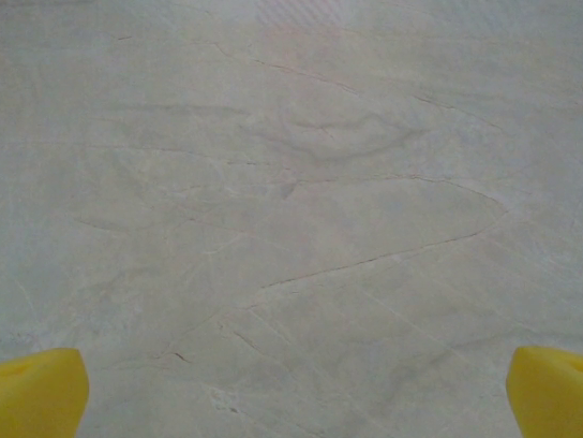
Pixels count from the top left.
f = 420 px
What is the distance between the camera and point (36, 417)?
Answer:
0.078 metres
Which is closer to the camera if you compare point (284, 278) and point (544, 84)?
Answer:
point (284, 278)
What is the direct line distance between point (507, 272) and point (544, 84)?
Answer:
0.146 metres
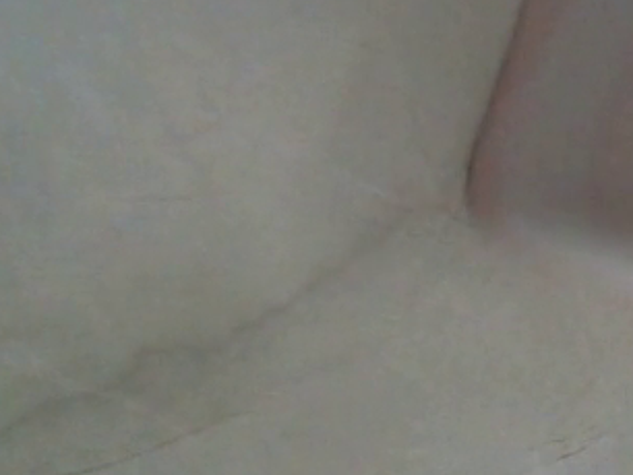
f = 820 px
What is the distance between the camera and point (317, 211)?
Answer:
0.167 metres
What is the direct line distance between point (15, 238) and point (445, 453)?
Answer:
0.101 metres
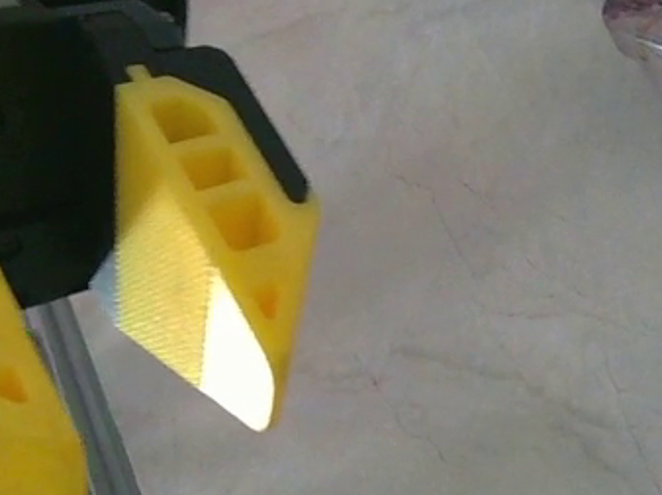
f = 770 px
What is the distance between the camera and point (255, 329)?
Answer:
0.116 metres
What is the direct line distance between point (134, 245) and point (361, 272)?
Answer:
0.261 metres
